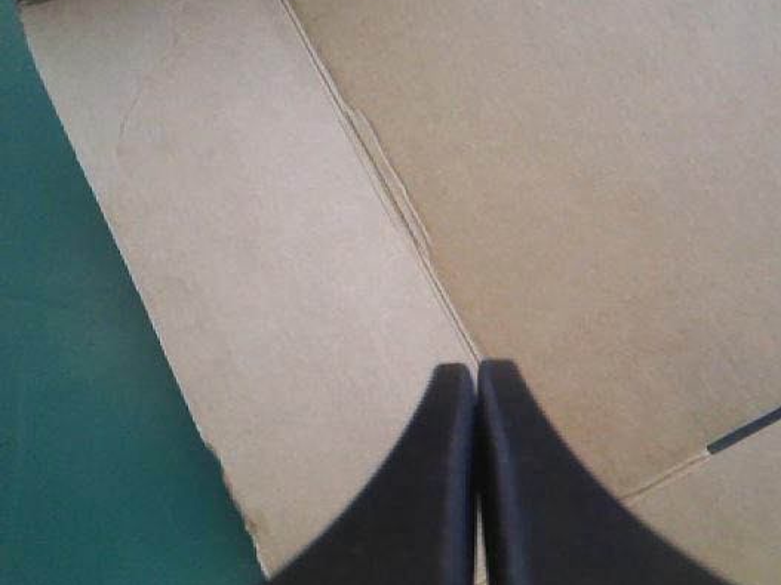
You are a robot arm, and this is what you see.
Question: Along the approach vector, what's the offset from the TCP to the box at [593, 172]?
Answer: Around 22.0cm

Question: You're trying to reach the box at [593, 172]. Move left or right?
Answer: Right

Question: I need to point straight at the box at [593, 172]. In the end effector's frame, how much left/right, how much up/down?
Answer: Right 5.8cm, then down 2.4cm

